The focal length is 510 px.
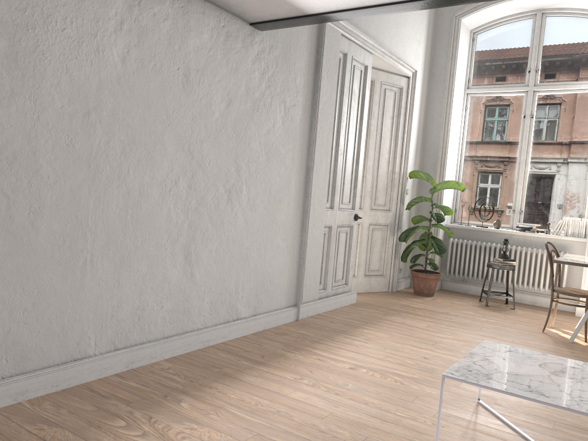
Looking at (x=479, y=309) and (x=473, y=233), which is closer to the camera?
(x=479, y=309)

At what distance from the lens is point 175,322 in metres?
3.57

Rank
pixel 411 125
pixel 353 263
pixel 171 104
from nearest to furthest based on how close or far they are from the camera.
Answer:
pixel 171 104 → pixel 353 263 → pixel 411 125

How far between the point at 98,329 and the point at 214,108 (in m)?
1.70

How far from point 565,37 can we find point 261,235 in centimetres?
519

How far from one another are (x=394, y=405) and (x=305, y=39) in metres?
3.16

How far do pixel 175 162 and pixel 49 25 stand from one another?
1.11 metres

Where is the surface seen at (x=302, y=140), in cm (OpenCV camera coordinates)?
(8, -77, 466)

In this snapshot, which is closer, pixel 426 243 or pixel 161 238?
pixel 161 238

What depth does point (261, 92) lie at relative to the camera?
4.09 m

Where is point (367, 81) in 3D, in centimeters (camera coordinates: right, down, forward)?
(82, -160, 566)

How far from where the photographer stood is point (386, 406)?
9.85 ft

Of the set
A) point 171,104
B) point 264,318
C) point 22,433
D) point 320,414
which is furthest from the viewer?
point 264,318

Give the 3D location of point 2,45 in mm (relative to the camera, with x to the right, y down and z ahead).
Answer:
(-1392, -859, 2433)

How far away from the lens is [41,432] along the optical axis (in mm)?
2366

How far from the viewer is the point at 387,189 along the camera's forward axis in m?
6.59

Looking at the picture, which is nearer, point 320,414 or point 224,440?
point 224,440

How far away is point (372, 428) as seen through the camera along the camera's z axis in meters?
2.69

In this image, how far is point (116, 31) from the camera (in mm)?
2939

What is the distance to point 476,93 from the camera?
7289 millimetres

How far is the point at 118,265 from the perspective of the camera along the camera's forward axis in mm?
3120

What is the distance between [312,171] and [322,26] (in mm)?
1331

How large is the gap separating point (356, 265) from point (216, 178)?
3110 millimetres
